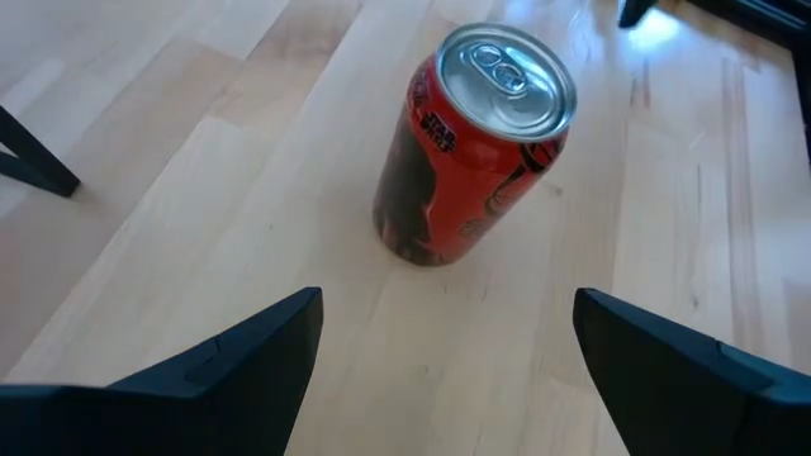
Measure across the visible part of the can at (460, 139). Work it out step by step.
True span ≈ 6.3 cm
Endpoints: (408, 90), (520, 196)
Apparent span = √((520 - 408)² + (196 - 90)²) = 154 px
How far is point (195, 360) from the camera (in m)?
0.066
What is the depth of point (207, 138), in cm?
24.6
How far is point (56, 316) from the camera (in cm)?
19.3
